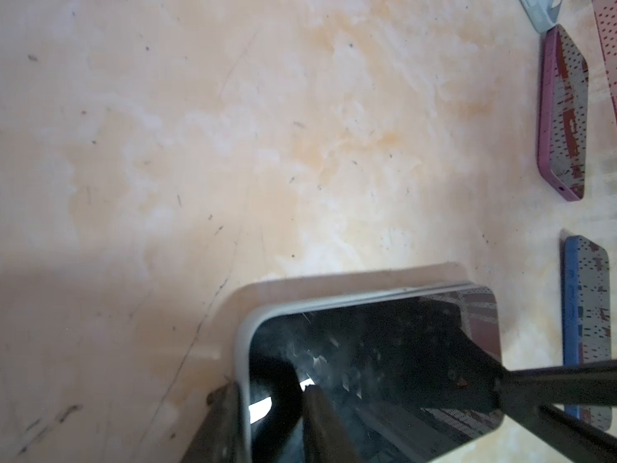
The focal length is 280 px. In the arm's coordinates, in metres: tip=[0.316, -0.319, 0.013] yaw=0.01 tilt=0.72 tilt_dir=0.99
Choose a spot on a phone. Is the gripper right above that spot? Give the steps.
Phone: at (382, 341)
Where the gripper would land: (268, 404)
Offset right in the image ≈ 0.051 m
Offset up in the image ≈ 0.015 m
Image right, in the arm's axes = (cos(yaw), sin(yaw)) = (cos(0.01), sin(0.01)) = (1.000, 0.010)
Image up, in the arm's axes = (-sin(yaw), cos(yaw)) = (-0.010, 1.000)
Move = offset right * image right + offset up * image up = 0.051 * (1.000, 0.010) + 0.015 * (-0.010, 1.000) = (0.051, 0.016) m
Target = tip + move = (0.316, -0.319) + (0.051, 0.016) = (0.367, -0.303) m
Length of the move = sqrt(0.051^2 + 0.016^2) = 0.053 m
Lined up (within 0.02 m)? 0.053 >= 0.02, so no
